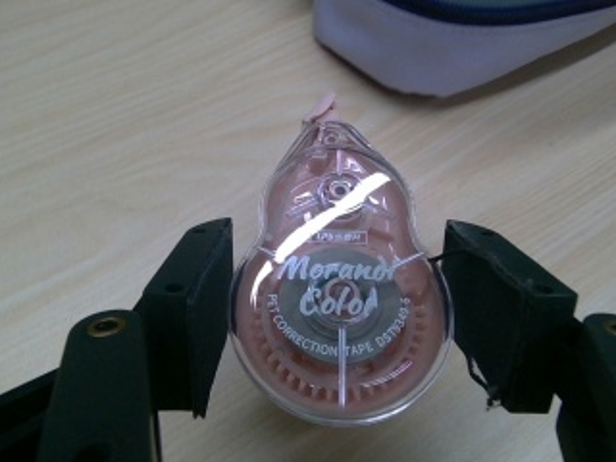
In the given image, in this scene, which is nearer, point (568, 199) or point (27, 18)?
point (568, 199)

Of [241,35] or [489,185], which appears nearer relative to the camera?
[489,185]

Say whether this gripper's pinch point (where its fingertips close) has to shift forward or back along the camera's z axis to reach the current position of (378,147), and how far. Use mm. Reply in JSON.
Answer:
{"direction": "forward", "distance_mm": 70}

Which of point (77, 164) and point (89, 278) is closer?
point (89, 278)

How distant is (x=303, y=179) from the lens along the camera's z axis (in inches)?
3.79

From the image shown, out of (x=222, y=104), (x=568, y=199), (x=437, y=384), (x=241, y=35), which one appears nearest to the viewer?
(x=437, y=384)

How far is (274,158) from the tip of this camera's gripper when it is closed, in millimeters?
81

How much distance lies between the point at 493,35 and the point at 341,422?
0.155 meters

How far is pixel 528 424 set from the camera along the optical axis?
0.124m

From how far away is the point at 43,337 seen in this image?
0.455ft

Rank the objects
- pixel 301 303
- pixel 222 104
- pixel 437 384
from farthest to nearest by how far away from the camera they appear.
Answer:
pixel 222 104, pixel 437 384, pixel 301 303

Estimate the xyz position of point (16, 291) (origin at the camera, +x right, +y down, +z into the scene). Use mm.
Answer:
(-105, 22, 148)

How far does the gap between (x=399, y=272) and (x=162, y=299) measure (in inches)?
1.76

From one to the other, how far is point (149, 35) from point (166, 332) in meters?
0.213

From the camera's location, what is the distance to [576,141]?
0.184 metres

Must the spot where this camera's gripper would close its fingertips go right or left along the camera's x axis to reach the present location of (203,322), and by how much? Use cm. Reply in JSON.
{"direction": "left", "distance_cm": 2.8}

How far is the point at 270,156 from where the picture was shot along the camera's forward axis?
18.1cm

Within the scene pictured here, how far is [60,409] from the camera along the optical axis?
0.170ft

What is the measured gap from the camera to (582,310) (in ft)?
0.467

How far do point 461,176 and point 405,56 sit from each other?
5.7cm

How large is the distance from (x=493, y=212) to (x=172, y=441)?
0.456ft

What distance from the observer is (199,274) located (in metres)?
0.077

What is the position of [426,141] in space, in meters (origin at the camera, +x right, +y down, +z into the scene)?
(0.052, -0.040, 0.185)

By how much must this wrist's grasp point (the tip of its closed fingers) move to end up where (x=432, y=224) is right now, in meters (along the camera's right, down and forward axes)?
(0.039, -0.010, 0.048)

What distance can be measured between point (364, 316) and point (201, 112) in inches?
5.98

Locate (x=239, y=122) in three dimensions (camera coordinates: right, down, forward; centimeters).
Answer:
(-3.2, -5.0, 19.3)

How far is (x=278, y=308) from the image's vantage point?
80 millimetres
